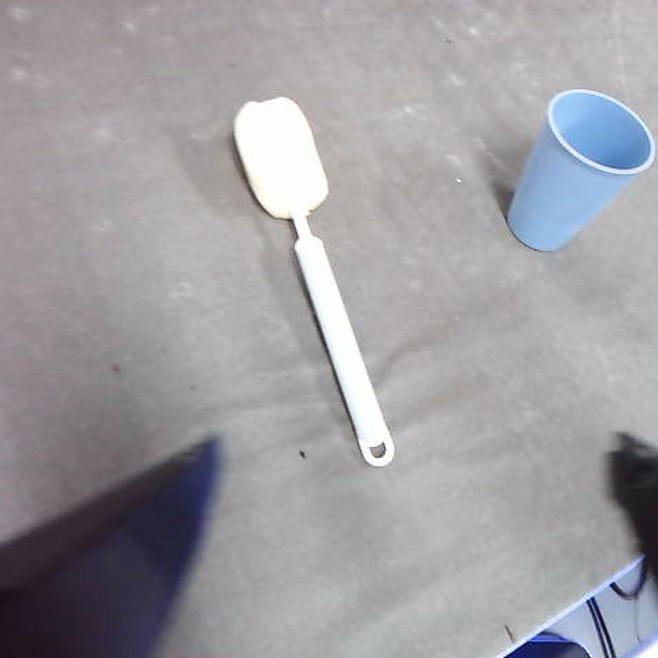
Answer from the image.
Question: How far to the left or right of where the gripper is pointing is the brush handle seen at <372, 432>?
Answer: 1.1 in to the left

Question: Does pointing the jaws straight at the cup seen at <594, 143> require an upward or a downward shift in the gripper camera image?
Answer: Up

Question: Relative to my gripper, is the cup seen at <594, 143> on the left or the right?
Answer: Right

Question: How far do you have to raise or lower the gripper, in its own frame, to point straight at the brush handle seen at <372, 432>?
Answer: 4.8 in down

